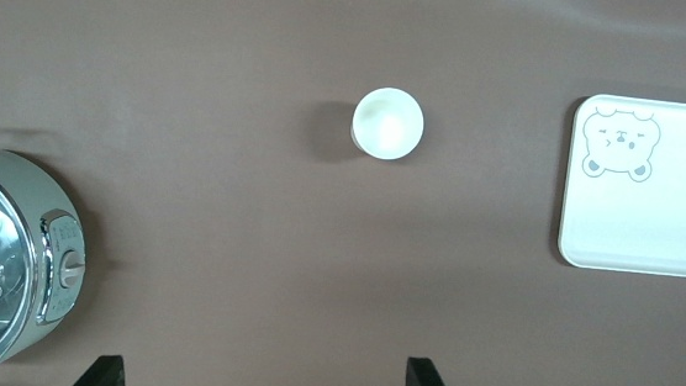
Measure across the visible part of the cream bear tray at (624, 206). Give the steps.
Actual size ~ 22.2 cm
Edges: (621, 270), (636, 98)
Size in the image = sqrt((636 - 621)**2 + (270 - 98)**2) = 173 px
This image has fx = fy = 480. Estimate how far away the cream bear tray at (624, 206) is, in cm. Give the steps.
Depth = focal length * actual size / size in the image = 480 * 22.2 / 173 = 61.6 cm
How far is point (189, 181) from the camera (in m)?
0.596
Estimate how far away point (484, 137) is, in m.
0.607
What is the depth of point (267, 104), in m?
0.595
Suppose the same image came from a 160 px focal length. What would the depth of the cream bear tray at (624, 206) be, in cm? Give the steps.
Depth = focal length * actual size / size in the image = 160 * 22.2 / 173 = 20.5 cm
